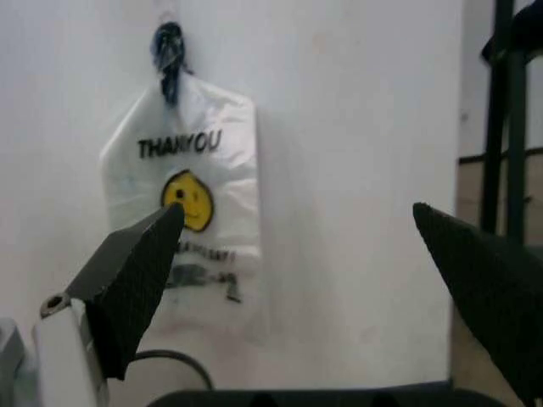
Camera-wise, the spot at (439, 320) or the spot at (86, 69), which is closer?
spot at (86, 69)
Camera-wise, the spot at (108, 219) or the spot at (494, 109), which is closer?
spot at (108, 219)
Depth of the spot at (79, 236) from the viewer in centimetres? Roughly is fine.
54
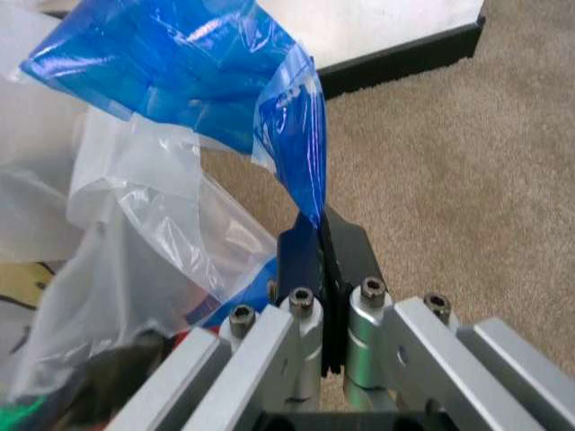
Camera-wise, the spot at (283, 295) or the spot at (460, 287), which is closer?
spot at (283, 295)
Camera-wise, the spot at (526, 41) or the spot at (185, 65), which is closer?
spot at (185, 65)
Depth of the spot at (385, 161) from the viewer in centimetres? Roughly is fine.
45
